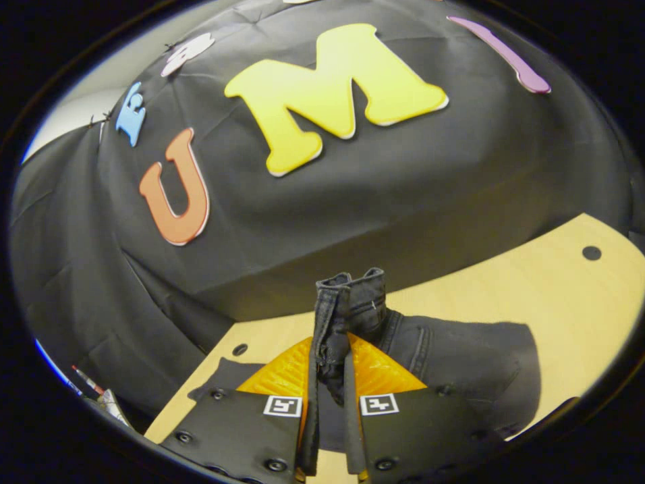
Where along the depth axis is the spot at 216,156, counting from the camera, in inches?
Around 15.0 inches.
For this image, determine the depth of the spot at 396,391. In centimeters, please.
The spot at 396,391 sits about 6.8 centimeters away.
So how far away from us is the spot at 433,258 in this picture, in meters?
0.385 meters or so.
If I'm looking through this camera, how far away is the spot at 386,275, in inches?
Approximately 16.8 inches.
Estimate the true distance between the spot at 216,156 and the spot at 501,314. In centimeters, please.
My estimate is 62.8 centimeters.
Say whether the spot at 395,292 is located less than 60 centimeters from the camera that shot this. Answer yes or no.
Yes
